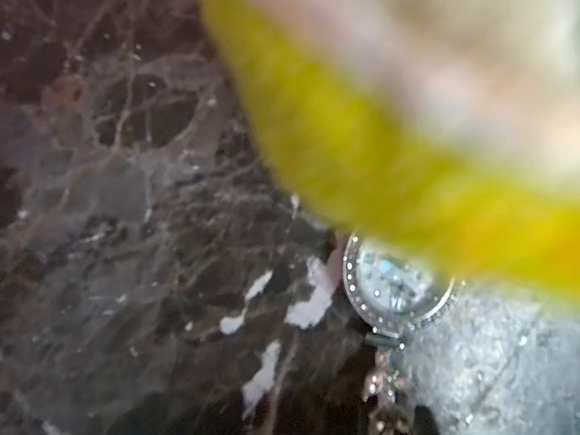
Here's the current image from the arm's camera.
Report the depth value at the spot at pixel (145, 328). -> About 0.104 meters.
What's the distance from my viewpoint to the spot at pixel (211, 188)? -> About 0.101 meters.
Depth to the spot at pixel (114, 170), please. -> About 0.102 meters.
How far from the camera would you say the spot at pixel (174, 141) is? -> About 0.101 meters.
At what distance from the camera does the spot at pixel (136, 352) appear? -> About 0.104 meters.
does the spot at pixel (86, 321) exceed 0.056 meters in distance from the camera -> Yes.
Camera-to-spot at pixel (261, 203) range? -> About 0.100 meters.
